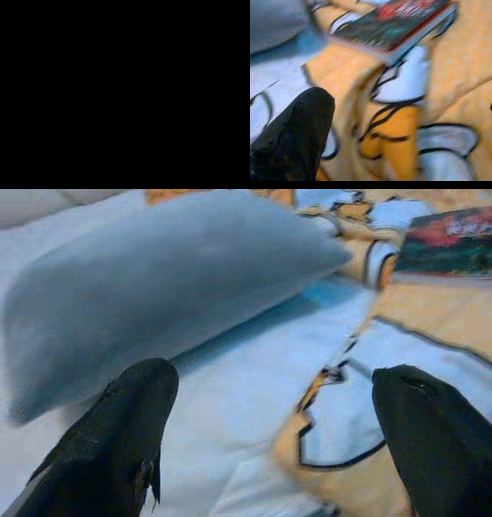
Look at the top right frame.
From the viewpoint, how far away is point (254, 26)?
0.412 meters

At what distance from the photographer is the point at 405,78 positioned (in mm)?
308

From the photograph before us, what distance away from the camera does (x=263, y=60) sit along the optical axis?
1.467 feet

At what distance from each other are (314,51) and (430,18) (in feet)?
0.696

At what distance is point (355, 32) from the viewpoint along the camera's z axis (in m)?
0.394

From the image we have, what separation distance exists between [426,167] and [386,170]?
47mm

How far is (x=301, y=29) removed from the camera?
46.6cm

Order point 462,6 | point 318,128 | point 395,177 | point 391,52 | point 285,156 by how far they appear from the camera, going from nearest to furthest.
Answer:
point 285,156, point 318,128, point 395,177, point 391,52, point 462,6

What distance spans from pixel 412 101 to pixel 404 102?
0.036 ft

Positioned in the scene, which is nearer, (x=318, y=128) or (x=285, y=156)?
(x=285, y=156)

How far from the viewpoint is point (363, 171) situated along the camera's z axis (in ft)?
0.984

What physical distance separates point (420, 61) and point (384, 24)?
0.350ft

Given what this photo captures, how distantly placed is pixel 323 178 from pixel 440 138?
0.146 metres

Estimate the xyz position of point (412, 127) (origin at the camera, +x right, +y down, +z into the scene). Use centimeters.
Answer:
(4.7, 4.2, 27.2)

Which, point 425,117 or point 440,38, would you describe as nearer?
point 425,117

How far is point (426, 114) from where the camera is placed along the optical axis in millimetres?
288

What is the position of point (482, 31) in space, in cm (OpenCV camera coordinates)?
(18.0, -9.5, 36.8)

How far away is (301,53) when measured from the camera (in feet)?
1.450

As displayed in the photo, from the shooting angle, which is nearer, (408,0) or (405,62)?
(405,62)

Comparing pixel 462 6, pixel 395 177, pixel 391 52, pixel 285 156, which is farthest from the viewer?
pixel 462 6

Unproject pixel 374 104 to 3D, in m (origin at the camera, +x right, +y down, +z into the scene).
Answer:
(0.005, 0.017, 0.295)

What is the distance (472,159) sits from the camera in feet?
0.991

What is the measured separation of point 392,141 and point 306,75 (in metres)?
0.160
